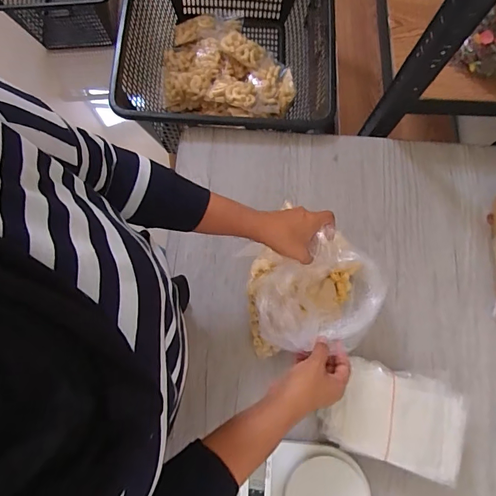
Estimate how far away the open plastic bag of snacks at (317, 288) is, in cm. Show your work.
Edges: (247, 293), (386, 293)
Actual size ≈ 21.2 cm
Apparent size = 386 − 247 = 139 px
Focal length ≈ 400 px
Distance from the camera = focal length × actual size ÷ apparent size = 400 × 21.2 ÷ 139 = 61.0 cm
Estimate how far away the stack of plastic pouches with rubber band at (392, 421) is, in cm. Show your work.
Edges: (318, 413), (461, 463)
Actual size ≈ 21.9 cm
Apparent size = √((461 − 318)² + (463 − 413)²) = 151 px
Distance from the camera = focal length × actual size ÷ apparent size = 400 × 21.9 ÷ 151 = 58.0 cm
